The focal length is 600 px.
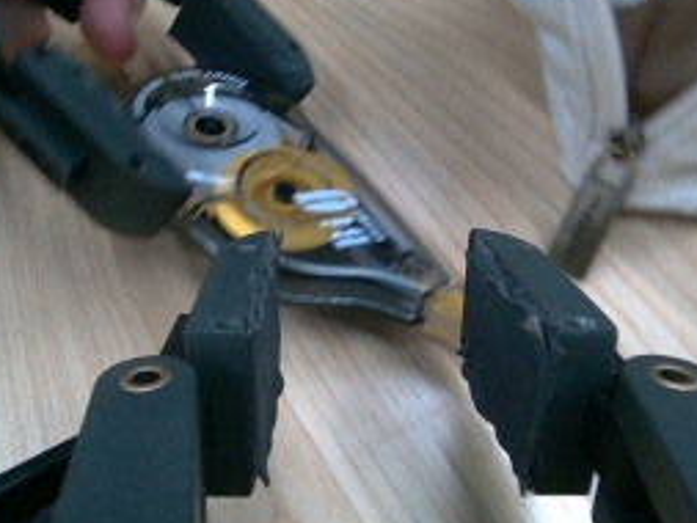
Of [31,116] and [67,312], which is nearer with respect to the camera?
[31,116]

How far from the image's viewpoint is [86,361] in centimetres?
13.4

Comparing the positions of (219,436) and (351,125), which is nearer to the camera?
(219,436)

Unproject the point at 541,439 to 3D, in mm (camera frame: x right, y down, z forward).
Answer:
(23, 22, 74)

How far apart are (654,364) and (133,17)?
14.6cm

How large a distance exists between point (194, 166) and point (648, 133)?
0.095 metres

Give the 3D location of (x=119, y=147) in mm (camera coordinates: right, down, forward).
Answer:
(-43, -21, 110)

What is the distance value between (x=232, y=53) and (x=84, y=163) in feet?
0.194

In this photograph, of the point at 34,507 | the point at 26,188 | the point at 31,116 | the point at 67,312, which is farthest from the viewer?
the point at 26,188

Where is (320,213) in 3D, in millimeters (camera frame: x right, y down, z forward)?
(-6, -10, 125)

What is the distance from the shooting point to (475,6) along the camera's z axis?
0.204 meters

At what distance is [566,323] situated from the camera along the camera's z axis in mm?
70

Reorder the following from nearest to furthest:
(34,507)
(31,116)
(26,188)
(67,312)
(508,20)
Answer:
(34,507) → (31,116) → (67,312) → (26,188) → (508,20)

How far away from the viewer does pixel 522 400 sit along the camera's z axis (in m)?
0.077

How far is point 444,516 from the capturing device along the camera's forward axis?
10.7cm

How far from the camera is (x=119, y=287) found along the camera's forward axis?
0.478 ft

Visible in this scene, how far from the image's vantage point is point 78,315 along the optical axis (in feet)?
0.466

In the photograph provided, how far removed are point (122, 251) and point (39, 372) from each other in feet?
0.118

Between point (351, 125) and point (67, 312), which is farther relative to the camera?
point (351, 125)

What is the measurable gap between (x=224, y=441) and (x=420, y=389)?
58 mm

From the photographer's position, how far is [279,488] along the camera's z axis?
0.371ft

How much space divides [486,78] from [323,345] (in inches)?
3.94

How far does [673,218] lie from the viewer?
142 millimetres
